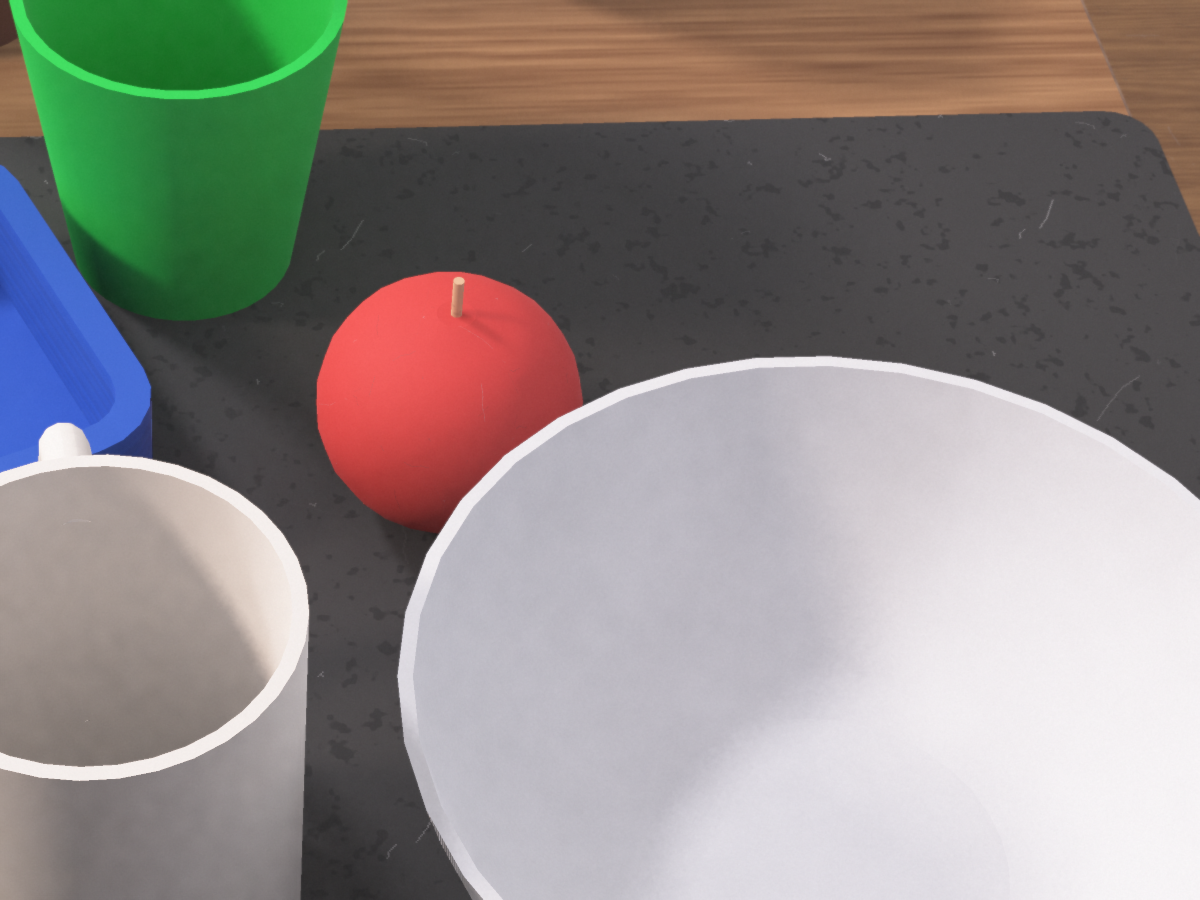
What distance separates the mug located at [146, 671] from the camera?
=> 59.7 centimetres.
Could you tell me how far apart the mug located at [146, 671] and the spot at [297, 619] really are?
=> 7.8 centimetres.
Given the spot at [782, 646] and the spot at [1153, 335], return the one closer to the camera.
=> The spot at [782, 646].
